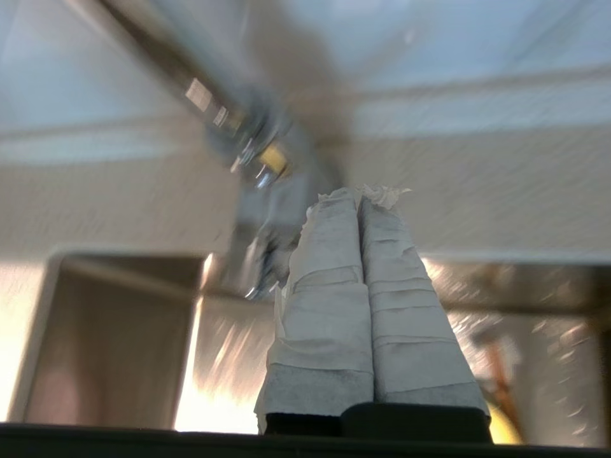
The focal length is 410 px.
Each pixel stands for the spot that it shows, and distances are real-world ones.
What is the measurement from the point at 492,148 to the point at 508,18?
8.8 cm

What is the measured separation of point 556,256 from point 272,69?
0.217 metres

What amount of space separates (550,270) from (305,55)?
0.218m

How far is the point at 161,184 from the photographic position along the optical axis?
363 millimetres

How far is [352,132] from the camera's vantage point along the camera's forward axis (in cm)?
30.6

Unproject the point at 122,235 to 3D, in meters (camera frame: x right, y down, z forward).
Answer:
(-0.163, 0.006, 0.368)

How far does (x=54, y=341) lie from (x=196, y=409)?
0.212 meters

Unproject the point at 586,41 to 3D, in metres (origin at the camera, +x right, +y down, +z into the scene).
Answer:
(0.154, -0.103, 0.219)

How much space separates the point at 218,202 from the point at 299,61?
0.434 feet

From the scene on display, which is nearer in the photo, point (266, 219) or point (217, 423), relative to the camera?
point (266, 219)

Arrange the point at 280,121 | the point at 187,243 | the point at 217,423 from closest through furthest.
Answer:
the point at 280,121, the point at 187,243, the point at 217,423

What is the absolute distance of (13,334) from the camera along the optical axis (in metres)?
0.393

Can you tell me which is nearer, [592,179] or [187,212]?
[592,179]

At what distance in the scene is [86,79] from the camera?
30.7 centimetres

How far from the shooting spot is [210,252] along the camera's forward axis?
33.4cm

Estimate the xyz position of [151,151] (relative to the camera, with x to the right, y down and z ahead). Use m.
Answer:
(-0.137, -0.069, 0.367)

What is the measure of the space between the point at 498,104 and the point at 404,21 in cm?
8.5

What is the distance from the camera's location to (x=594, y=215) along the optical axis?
24.7 cm

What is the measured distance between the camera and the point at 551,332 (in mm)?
410

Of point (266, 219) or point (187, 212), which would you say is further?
point (187, 212)

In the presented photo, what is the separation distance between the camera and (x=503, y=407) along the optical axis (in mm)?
409

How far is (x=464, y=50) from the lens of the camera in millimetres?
237

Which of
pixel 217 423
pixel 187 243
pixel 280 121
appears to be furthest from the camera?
pixel 217 423
